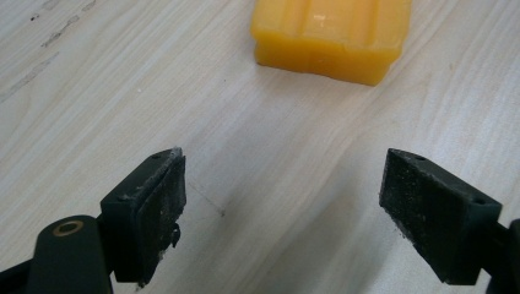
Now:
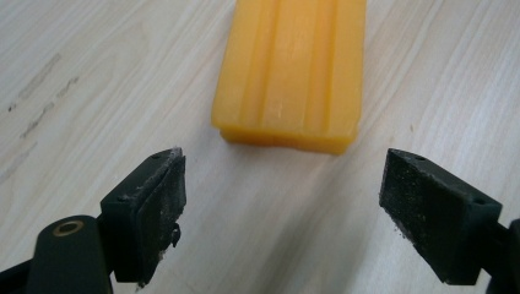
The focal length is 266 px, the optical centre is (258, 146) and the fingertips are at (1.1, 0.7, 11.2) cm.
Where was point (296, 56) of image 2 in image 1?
out of view
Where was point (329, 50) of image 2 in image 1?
out of view
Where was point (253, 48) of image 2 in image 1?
out of view
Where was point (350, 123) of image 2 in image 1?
[396, 37]
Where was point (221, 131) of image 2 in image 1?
[257, 44]
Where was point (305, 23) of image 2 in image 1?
out of view
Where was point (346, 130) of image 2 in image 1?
[392, 44]
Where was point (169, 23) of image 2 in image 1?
out of view
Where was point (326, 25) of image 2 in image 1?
out of view
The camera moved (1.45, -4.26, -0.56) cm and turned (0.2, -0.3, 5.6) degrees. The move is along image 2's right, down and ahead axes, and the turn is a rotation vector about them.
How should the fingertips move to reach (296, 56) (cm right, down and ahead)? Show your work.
Match in image 1: out of view, so can't triangulate
Depth: about 13.4 cm
Right of the camera = (x - centre x) * depth / focal length = (296 - 258) * 13.4 / 266 = 1.9 cm
Down from the camera = (y - centre y) * depth / focal length = (56 - 146) * 13.4 / 266 = -4.5 cm
From the fingertips = (right, down, depth) - fingertips = (1.9, -4.5, 13.4) - (1.1, 0.7, 11.2) = (0.8, -5.2, 2.2) cm
Would closing now pinch that exact spot? no
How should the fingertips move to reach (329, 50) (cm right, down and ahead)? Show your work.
Match in image 1: out of view, so can't triangulate
Depth: about 13.3 cm
Right of the camera = (x - centre x) * depth / focal length = (329 - 258) * 13.3 / 266 = 3.6 cm
Down from the camera = (y - centre y) * depth / focal length = (50 - 146) * 13.3 / 266 = -4.8 cm
From the fingertips = (right, down, depth) - fingertips = (3.6, -4.8, 13.3) - (1.1, 0.7, 11.2) = (2.5, -5.5, 2.1) cm
Would closing now pinch that exact spot? no
